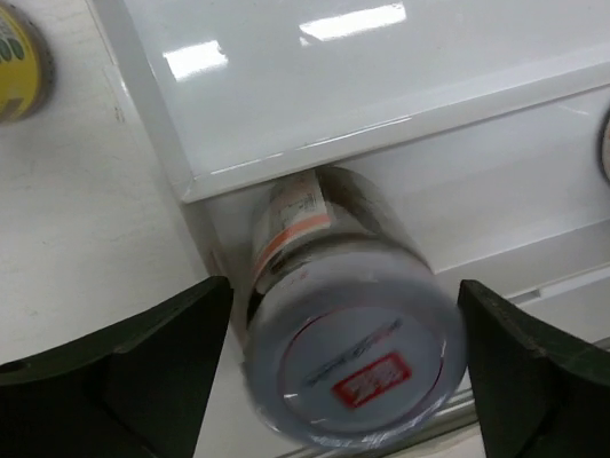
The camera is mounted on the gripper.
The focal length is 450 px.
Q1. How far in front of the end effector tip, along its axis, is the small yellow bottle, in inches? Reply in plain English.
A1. Estimated 2.1 inches.

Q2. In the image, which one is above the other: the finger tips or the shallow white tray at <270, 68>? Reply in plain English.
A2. In the image, the shallow white tray at <270, 68> is above the finger tips.

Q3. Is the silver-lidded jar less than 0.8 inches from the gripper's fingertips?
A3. No.

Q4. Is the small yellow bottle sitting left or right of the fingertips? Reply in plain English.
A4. Confirmed: left.

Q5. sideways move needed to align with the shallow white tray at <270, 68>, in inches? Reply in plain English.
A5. Best guess: 1.2 inches to the left.

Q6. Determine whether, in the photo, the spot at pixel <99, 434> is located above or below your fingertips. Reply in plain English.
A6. The spot at pixel <99, 434> appears below the fingertips in the photo.

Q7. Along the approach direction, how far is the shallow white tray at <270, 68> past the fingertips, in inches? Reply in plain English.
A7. Roughly 3.2 inches.

